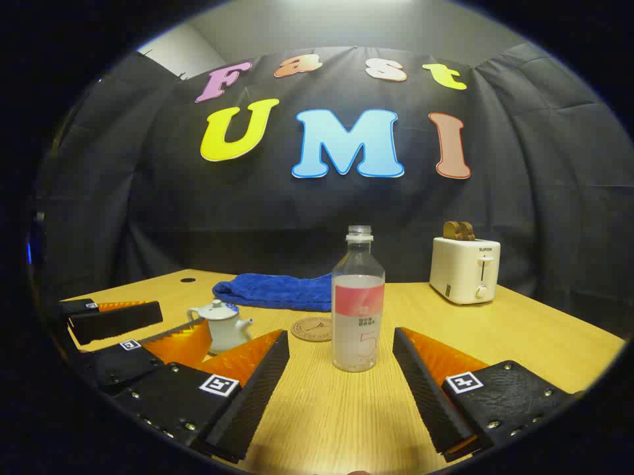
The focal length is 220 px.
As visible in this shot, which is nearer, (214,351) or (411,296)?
(214,351)

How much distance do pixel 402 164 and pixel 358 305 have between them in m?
0.581

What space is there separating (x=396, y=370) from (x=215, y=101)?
1.204 metres

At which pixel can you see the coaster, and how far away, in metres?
(312, 328), 0.332 metres

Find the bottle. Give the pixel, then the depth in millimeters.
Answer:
(358,310), 196 millimeters

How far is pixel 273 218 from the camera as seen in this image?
2.249 feet

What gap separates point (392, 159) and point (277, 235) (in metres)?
0.467

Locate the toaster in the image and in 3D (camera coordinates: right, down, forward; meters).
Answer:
(464, 269), at (0.301, 0.074, 0.356)

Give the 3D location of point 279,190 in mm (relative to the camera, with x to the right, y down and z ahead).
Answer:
(-125, -173, 679)

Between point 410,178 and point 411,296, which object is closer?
point 411,296

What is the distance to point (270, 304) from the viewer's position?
437mm

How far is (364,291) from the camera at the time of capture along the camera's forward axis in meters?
0.195

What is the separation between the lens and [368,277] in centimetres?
19.8

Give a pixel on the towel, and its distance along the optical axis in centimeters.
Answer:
(271, 291), 47.7 centimeters

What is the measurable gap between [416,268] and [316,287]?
1.096 feet

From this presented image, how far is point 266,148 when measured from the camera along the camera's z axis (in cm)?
68.9

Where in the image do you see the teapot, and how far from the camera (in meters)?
(222, 324), 0.232 meters

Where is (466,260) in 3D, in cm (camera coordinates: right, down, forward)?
(30.2, 5.1, 35.2)

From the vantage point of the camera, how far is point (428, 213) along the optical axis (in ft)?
1.939

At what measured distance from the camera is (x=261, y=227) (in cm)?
69.5

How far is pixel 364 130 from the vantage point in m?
0.628

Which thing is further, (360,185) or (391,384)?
(360,185)
